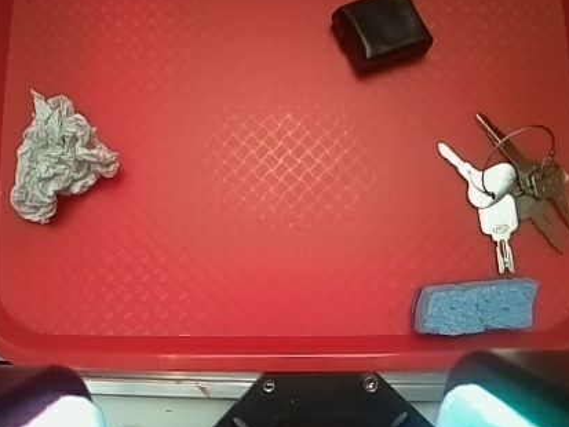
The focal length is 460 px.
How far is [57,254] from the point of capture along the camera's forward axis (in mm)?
285

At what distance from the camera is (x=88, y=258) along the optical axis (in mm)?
286

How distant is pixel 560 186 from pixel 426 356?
0.141 m

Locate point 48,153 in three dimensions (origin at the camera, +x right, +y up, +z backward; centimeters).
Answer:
(-14.5, 3.8, -27.1)

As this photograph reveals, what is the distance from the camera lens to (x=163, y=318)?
0.925 feet

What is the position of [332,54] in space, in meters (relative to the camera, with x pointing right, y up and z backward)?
(0.032, 0.106, -0.308)

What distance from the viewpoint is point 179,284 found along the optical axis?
0.285 m

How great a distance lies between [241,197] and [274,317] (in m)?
0.079

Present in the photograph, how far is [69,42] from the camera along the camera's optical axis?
305 mm

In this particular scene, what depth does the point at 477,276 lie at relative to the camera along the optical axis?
289mm

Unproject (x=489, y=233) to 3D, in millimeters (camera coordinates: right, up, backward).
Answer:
(129, -12, -290)

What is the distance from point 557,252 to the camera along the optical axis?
0.293 m

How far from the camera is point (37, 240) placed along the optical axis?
0.938 ft

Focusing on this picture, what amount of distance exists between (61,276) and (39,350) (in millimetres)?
48

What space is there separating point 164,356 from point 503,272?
0.217 meters

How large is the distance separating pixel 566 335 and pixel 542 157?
11.4cm

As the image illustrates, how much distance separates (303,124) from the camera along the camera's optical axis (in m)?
0.301

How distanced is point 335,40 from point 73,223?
21.2cm
